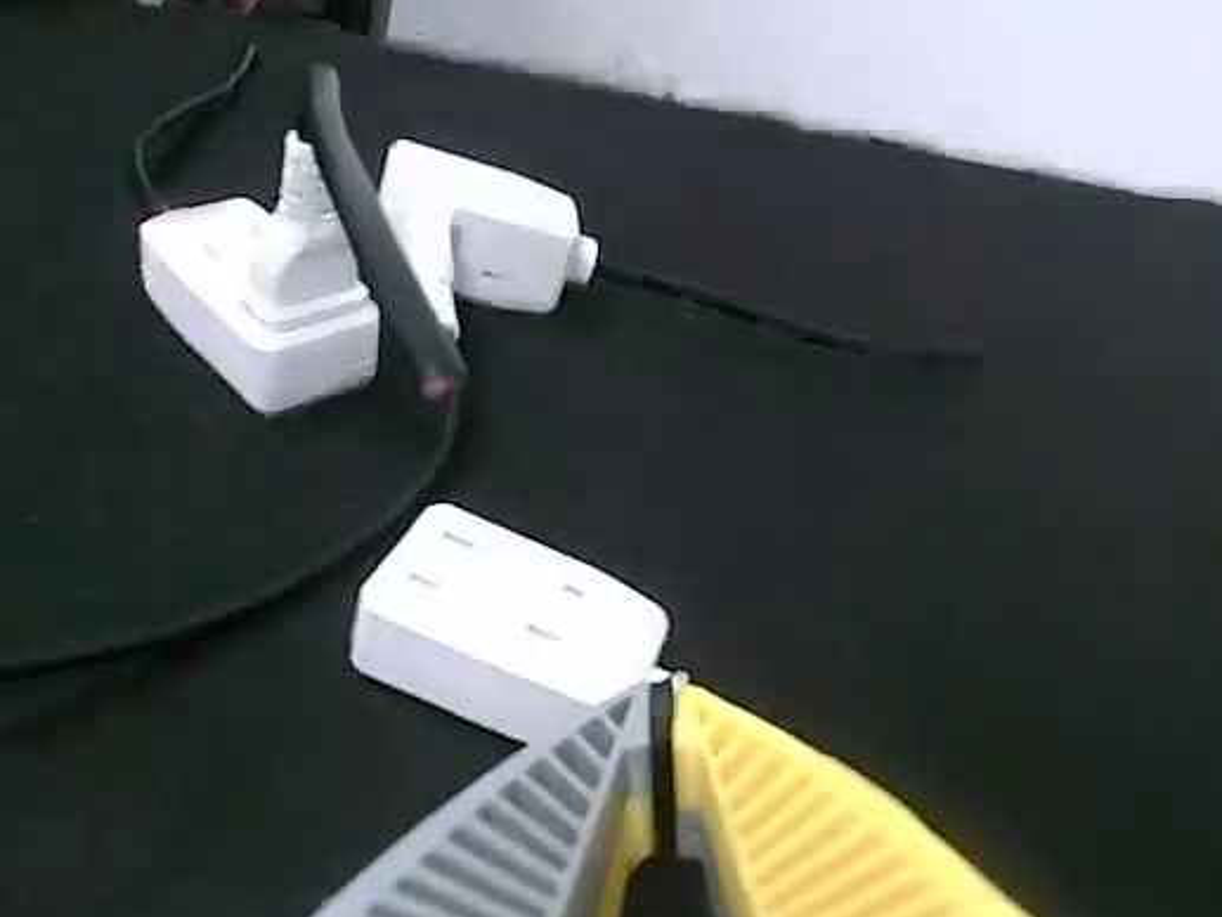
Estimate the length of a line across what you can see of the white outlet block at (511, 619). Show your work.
True size: about 3.3 cm
Opposite edges: (468, 719), (545, 545)
Apparent size = sqrt((545 - 468)^2 + (719 - 545)^2) = 190 px
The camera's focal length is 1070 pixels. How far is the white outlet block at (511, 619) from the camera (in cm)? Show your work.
Depth = focal length * true size / apparent size = 1070 * 3.3 / 190 = 18.6 cm
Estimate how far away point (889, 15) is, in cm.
109.9
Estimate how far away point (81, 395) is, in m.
0.21
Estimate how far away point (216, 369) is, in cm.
22.8
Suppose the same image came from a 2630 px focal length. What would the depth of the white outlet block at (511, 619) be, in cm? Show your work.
Depth = focal length * true size / apparent size = 2630 * 3.3 / 190 = 45.7 cm
